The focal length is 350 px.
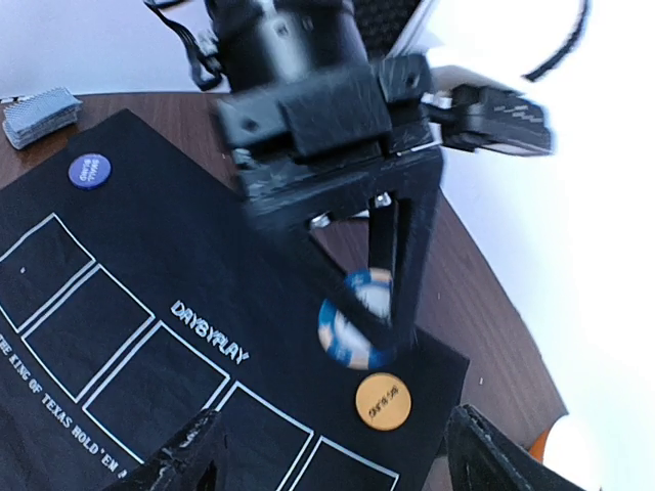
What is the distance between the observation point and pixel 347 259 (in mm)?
371

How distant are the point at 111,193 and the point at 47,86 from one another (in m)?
0.305

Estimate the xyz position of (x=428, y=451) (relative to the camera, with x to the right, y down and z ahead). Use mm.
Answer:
(82, 178, 253)

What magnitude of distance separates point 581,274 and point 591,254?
29mm

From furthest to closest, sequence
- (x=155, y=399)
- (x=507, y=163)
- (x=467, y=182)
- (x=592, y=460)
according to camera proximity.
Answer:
(x=467, y=182), (x=507, y=163), (x=592, y=460), (x=155, y=399)

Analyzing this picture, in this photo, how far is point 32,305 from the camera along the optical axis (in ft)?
0.674

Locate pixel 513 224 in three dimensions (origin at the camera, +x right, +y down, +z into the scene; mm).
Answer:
(252, -26, 439)

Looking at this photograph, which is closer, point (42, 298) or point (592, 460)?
point (42, 298)

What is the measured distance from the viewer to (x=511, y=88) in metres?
0.119

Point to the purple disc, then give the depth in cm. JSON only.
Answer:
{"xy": [89, 170], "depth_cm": 29.5}

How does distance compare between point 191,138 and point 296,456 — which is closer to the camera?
point 296,456

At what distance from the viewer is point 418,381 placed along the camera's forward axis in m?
0.297

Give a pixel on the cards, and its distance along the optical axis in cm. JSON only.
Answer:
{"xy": [41, 113], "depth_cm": 27.8}

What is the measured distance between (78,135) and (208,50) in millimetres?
312

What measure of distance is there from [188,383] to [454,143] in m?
0.236

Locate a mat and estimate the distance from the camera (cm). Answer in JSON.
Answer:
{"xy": [133, 307], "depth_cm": 24.7}

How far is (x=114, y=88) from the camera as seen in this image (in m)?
0.438

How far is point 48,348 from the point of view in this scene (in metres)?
0.195

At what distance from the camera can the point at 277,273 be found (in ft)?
1.047

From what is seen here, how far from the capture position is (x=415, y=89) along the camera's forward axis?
0.285 ft
